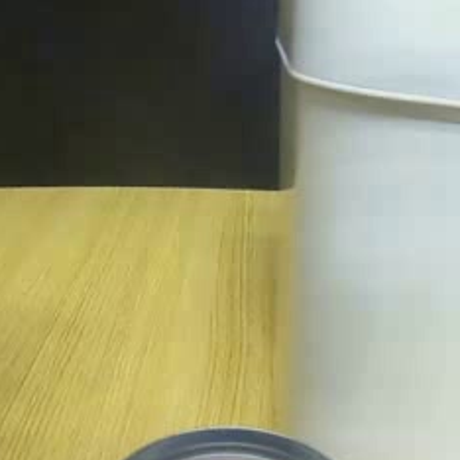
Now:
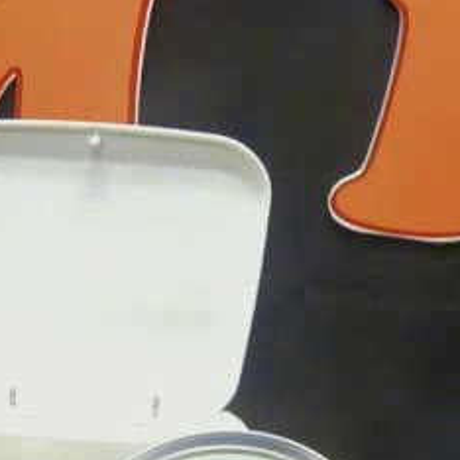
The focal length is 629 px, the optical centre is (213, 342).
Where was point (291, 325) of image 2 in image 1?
out of view
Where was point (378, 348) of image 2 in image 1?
out of view
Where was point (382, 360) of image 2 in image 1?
out of view
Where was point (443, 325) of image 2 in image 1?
out of view
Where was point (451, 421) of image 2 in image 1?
out of view
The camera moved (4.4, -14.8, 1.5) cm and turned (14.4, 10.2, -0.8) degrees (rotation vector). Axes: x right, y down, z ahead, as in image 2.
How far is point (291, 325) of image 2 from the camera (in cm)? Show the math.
Match in image 1: out of view, so can't triangulate
Estimated depth ≈ 59.2 cm
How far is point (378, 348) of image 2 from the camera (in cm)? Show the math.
Match in image 1: out of view, so can't triangulate
Estimated depth ≈ 61.3 cm
